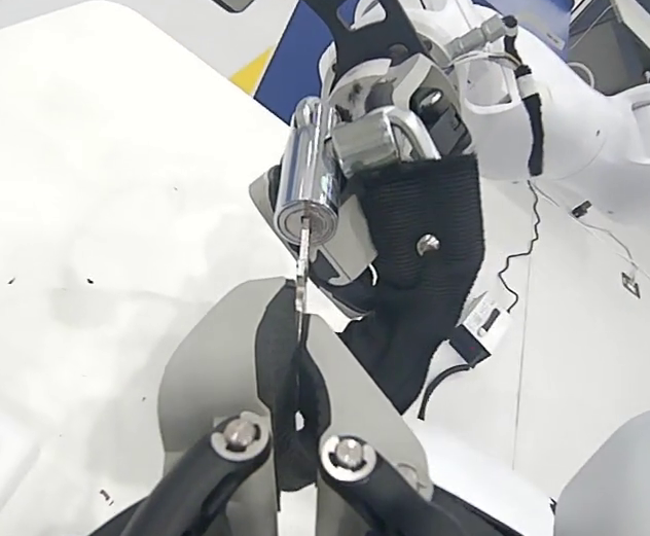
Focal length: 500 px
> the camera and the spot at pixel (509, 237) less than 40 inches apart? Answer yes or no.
No.
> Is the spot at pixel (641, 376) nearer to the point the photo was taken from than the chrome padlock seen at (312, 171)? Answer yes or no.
No.
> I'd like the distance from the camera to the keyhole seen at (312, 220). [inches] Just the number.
5.6
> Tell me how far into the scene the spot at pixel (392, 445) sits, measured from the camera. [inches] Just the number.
3.6
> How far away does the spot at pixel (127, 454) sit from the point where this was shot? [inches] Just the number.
13.1
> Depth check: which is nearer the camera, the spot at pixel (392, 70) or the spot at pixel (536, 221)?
spot at pixel (392, 70)
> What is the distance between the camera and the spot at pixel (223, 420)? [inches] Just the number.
3.8
